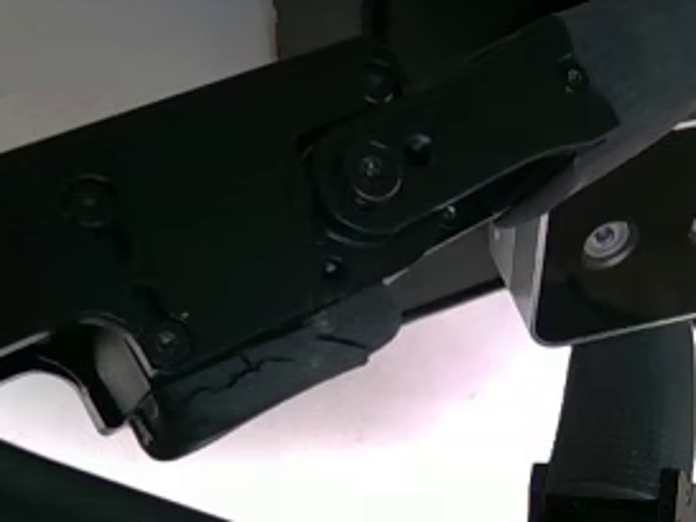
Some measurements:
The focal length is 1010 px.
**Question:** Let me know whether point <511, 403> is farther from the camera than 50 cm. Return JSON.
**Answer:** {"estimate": false}

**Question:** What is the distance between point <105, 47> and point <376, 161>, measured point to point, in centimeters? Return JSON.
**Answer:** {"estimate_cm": 8.9}

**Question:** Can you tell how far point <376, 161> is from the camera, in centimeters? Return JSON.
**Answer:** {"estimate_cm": 9.0}

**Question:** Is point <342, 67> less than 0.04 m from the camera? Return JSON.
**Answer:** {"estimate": false}

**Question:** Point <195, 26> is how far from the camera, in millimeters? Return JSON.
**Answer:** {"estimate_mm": 170}

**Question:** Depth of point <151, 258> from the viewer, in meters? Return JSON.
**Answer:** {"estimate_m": 0.083}

